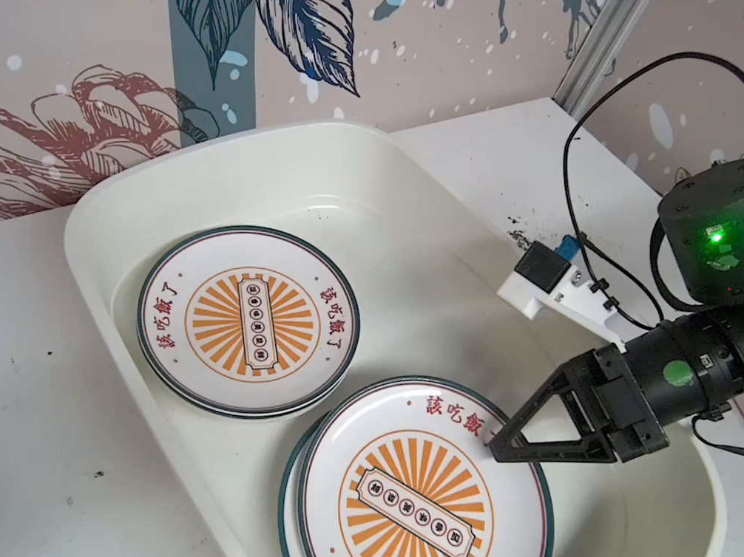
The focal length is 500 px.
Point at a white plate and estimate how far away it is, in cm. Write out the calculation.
Pixel: (248, 319)
Edges: (137, 322), (359, 322)
Size in pixels = 359 - 137 = 222 px
Physical size: about 17.8 cm
Depth = focal length * physical size / size in pixels = 500 * 17.8 / 222 = 40.1 cm
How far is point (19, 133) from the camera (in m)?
0.430
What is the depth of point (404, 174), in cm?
49.3
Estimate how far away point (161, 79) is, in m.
0.467
